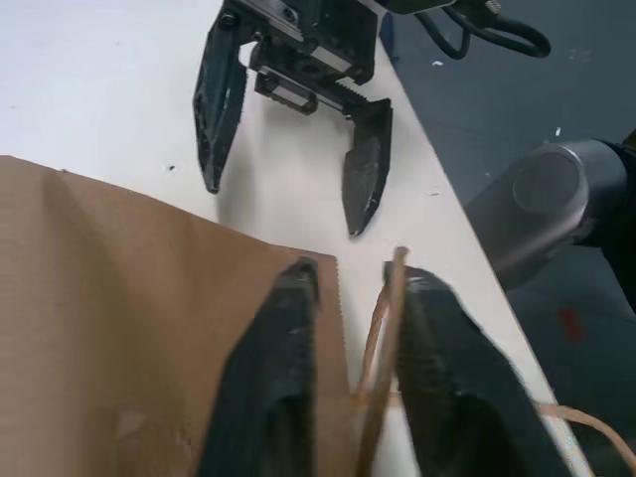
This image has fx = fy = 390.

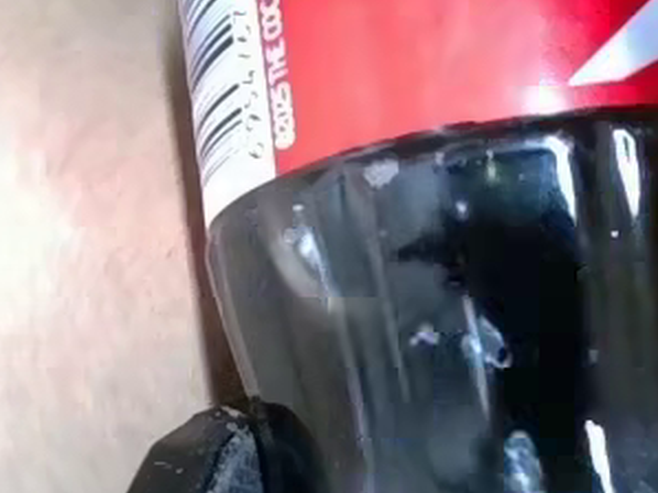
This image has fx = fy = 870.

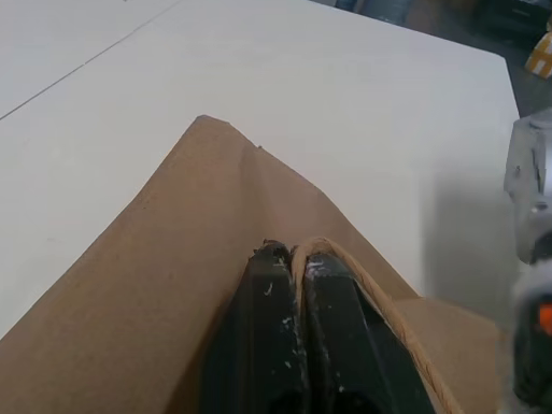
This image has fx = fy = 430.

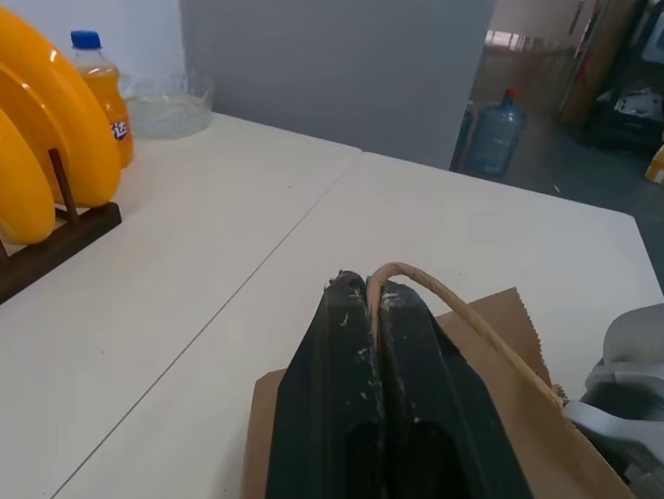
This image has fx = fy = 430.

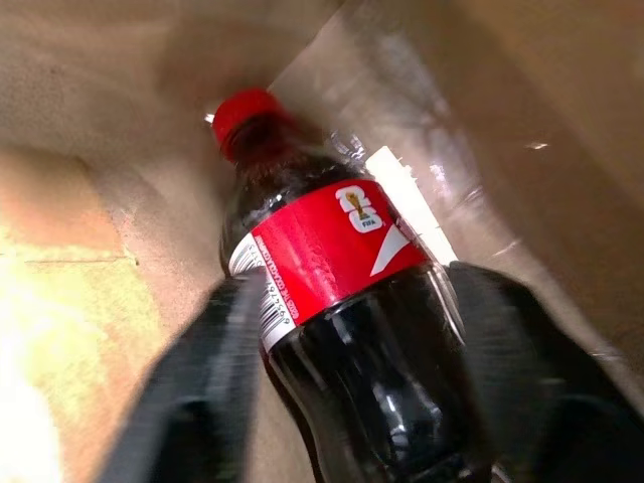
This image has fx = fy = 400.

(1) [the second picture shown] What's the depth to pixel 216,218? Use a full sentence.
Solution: Seen from the camera, pixel 216,218 lies at a depth of 9.1 cm.
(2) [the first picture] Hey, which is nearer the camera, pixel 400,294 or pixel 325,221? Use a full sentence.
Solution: Of pixel 400,294 and pixel 325,221, nearest the camera position is pixel 400,294.
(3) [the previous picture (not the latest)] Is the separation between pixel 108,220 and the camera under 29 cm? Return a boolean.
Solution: False
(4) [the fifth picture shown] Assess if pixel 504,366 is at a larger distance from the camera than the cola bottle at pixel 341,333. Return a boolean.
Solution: False
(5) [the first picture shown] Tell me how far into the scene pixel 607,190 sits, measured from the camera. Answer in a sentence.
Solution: The distance from the camera to pixel 607,190 comes out to 31.9 cm.
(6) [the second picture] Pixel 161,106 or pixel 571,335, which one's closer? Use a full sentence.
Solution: Of pixel 571,335 and pixel 161,106, the shallower in depth is pixel 571,335.
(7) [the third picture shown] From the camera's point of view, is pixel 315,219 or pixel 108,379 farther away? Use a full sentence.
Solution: Ranking pixel 108,379 and pixel 315,219 by depth, the farther comes out as pixel 315,219.
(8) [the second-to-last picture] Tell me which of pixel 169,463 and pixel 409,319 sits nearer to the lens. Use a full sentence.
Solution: Of pixel 169,463 and pixel 409,319, the one in front from the camera's view is pixel 409,319.
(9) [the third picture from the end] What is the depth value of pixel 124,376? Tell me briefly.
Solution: The range from the camera to pixel 124,376 is 7.2 cm.
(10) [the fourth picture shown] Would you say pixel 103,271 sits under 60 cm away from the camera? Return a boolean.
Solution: True
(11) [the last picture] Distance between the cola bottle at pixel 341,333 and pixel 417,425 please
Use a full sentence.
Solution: The vector from the cola bottle at pixel 341,333 to pixel 417,425 has a length of 2.7 cm.
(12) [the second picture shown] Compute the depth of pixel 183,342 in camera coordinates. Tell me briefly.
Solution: The distance from the camera to pixel 183,342 is 11.8 cm.
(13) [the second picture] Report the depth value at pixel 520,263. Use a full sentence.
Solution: Seen from the camera, pixel 520,263 lies at a depth of 7.3 cm.
